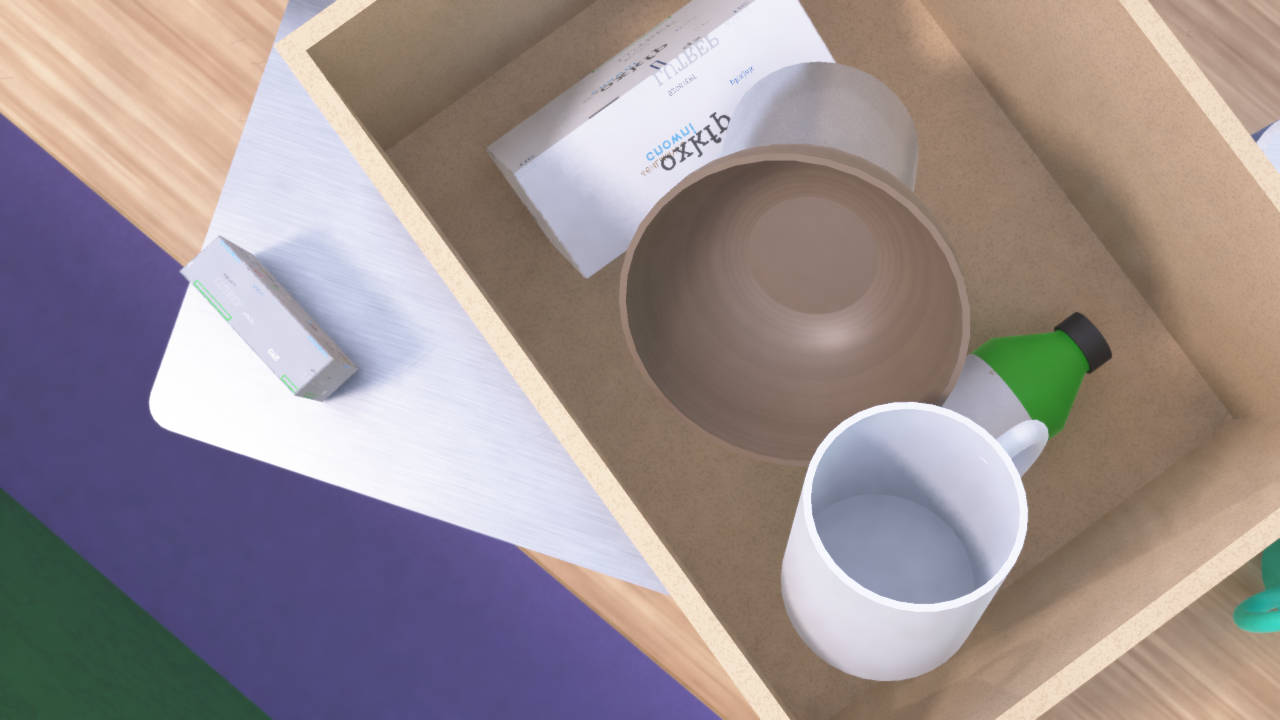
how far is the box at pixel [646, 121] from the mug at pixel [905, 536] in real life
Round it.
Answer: 9in
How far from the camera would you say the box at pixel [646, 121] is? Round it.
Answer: 32in
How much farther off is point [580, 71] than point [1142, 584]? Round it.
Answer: 8in
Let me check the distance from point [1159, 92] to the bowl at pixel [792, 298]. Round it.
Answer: 7in
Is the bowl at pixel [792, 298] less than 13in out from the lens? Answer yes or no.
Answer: no
